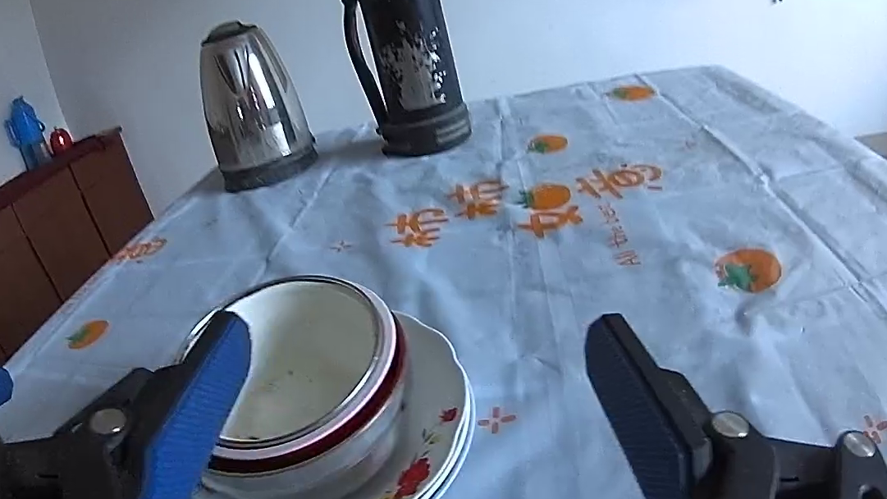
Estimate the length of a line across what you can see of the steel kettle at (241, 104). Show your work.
Actual size ~ 14.6 cm
Edges: (205, 116), (295, 88)
Apparent size = sqrt((295 - 205)**2 + (116 - 88)**2) = 94 px
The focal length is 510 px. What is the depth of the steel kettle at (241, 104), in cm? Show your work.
Distance from the camera = focal length * actual size / apparent size = 510 * 14.6 / 94 = 79.2 cm
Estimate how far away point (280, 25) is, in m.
1.99
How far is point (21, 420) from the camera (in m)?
0.31
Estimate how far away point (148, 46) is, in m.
2.13
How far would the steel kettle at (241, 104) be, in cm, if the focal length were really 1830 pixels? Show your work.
Distance from the camera = focal length * actual size / apparent size = 1830 * 14.6 / 94 = 284.2 cm
